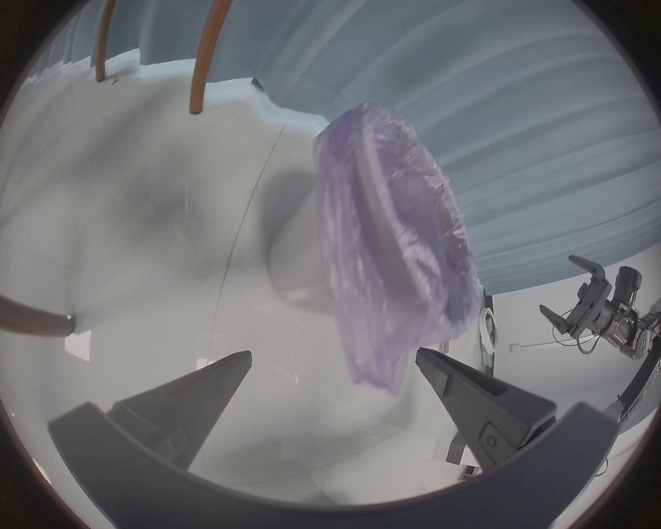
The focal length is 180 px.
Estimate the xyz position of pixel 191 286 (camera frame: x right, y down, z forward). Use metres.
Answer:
(-0.202, 0.030, 0.220)

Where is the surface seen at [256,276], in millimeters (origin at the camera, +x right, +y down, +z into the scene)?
(-124, 19, 287)

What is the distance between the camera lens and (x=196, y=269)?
0.229 m

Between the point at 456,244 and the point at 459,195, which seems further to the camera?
the point at 459,195

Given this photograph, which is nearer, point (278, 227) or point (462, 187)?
point (278, 227)

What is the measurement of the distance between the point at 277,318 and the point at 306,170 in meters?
0.346

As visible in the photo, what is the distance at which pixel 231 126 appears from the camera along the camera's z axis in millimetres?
304

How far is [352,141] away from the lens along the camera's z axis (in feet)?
0.354

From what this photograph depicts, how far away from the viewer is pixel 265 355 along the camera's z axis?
10.16 inches

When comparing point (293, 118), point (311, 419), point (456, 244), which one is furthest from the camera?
point (293, 118)

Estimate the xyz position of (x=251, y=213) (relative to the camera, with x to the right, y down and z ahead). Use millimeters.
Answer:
(-144, -96, 304)

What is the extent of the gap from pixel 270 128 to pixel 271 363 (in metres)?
0.519

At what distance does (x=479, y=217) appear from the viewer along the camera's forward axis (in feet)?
1.958

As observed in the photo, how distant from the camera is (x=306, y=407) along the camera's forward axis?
0.879 ft

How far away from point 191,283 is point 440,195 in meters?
0.372

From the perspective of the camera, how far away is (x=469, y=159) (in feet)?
1.369

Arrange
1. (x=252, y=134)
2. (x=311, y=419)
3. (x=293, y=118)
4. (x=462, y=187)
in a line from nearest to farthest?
(x=311, y=419) < (x=252, y=134) < (x=293, y=118) < (x=462, y=187)

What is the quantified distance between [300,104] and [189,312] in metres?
0.506

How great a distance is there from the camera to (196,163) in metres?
0.250

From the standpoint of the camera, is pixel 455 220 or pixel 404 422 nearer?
pixel 455 220

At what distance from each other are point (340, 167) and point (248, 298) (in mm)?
241

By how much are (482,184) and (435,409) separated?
84.5cm

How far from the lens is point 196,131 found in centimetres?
25.2
